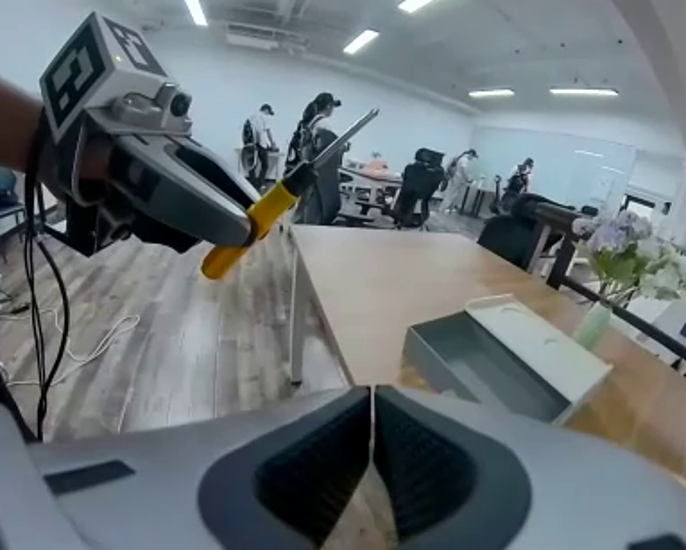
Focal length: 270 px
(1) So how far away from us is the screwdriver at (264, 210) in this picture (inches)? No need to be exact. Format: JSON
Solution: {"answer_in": 7}
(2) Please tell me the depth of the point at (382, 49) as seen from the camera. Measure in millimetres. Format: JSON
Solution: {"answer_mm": 4262}
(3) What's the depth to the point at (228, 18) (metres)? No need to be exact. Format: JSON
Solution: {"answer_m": 3.35}
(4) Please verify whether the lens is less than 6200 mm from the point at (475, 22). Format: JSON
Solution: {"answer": true}
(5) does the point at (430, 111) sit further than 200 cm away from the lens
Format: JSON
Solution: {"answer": true}
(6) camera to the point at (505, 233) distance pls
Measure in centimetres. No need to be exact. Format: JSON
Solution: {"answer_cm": 108}
